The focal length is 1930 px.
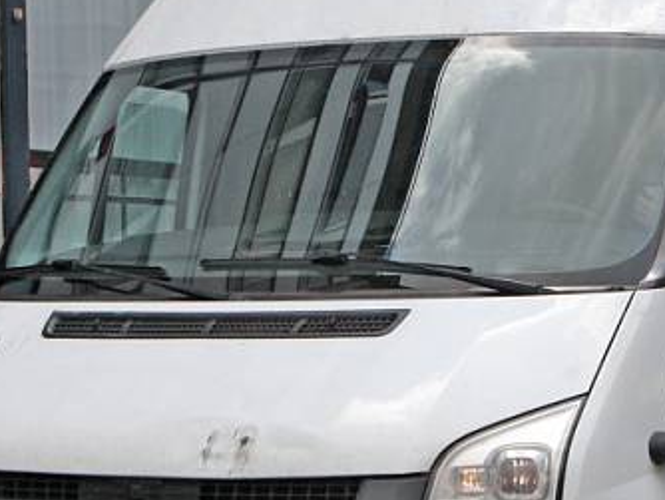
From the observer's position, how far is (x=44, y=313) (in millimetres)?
4682

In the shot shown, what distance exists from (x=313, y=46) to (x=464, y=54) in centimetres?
45

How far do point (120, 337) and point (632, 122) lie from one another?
1.39 metres

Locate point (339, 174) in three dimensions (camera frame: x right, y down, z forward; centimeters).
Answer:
(2, -19, 487)

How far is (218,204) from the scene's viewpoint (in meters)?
4.97

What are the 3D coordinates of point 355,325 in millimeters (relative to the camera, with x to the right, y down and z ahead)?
(51, 167, 4264)

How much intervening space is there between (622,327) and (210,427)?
93cm

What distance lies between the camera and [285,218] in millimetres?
4836

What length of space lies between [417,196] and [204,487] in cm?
108

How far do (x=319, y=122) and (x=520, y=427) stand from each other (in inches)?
52.4

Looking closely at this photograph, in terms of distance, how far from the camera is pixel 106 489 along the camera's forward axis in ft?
13.4

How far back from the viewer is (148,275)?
4.78 metres

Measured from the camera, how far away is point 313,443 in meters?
3.94

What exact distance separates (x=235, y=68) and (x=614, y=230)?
4.23ft

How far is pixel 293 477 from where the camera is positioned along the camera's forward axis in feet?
12.9

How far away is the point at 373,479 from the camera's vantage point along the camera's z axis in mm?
3901

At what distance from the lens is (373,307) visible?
433cm

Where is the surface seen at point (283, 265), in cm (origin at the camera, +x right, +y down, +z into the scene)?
(-12, 4, 466)
